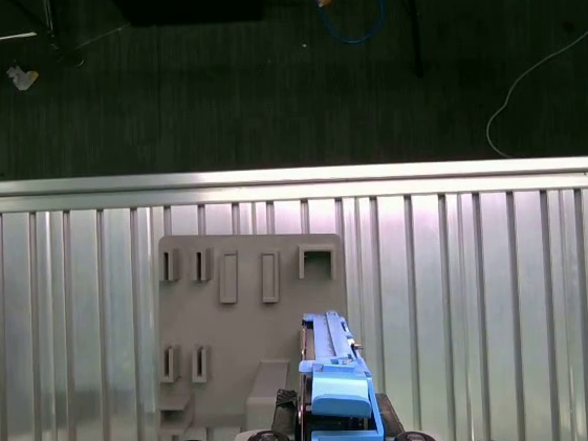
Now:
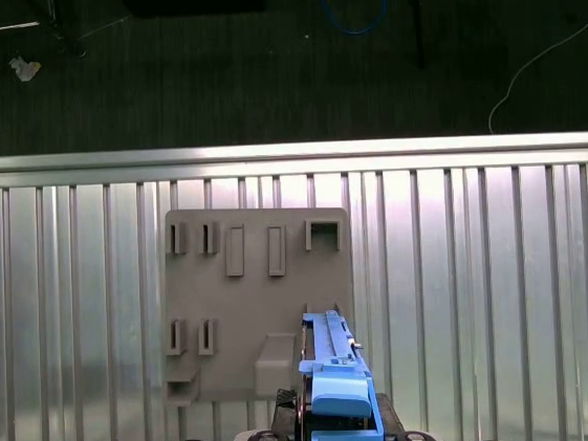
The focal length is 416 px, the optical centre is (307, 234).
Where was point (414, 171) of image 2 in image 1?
[408, 196]
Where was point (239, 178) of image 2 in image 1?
[233, 204]
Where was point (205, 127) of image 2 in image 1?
[203, 136]
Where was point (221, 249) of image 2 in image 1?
[215, 276]
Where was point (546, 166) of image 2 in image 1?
[541, 191]
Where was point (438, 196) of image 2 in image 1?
[432, 221]
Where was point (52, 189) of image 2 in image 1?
[46, 214]
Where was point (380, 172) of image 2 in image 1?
[375, 197]
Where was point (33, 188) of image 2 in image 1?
[26, 213]
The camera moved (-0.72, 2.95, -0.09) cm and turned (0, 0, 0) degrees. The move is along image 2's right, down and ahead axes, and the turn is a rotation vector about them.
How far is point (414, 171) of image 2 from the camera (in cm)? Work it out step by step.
Same point in image 1: (408, 196)
Lens distortion: small
With the camera's turn undone = (408, 196) rotated by (0, 0, 0) degrees = (408, 196)
Shift in y = 196 - 171 = 25 px
Pixels from centre = 196 - 234 = -38 px
Depth = (focal length × move down - pixels from centre × move ahead) / shift = (416 × 2.95 - (-38) × (-0.09)) / 25 = (1227.2 - 3.42) / 25 = 1223.78 / 25 = 49.0 cm
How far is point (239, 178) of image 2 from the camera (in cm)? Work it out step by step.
Same point in image 1: (233, 204)
Lens distortion: small
With the camera's turn undone = (233, 204) rotated by (0, 0, 0) degrees = (233, 204)
Shift in y = 204 - 178 = 26 px
Pixels from centre = 204 - 234 = -30 px
Depth = (focal length × move down - pixels from centre × move ahead) / shift = (416 × 2.95 - (-30) × (-0.09)) / 26 = (1227.2 - 2.7) / 26 = 1224.5 / 26 = 47.1 cm
